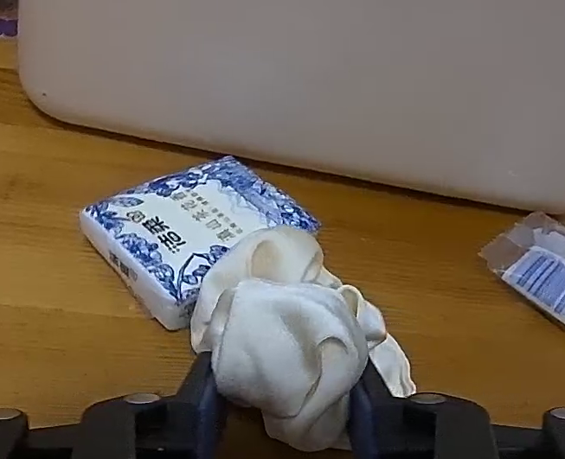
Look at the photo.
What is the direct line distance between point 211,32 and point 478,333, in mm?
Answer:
approx 142 millimeters
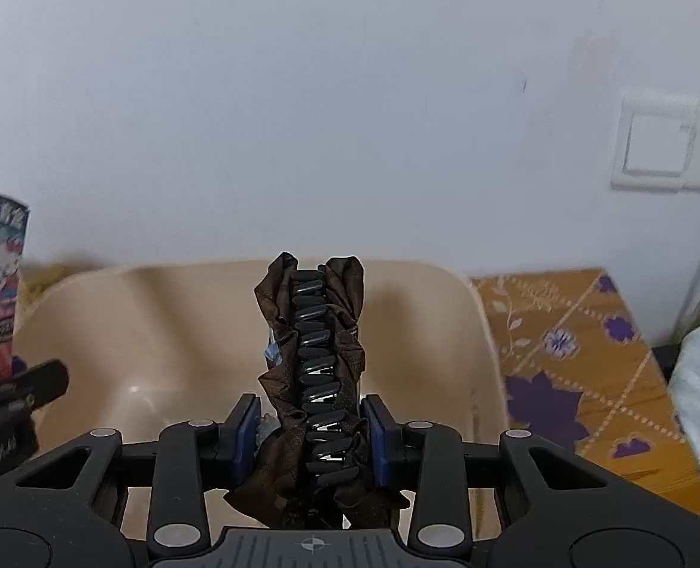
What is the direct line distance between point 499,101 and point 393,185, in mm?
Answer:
approx 109 millimeters
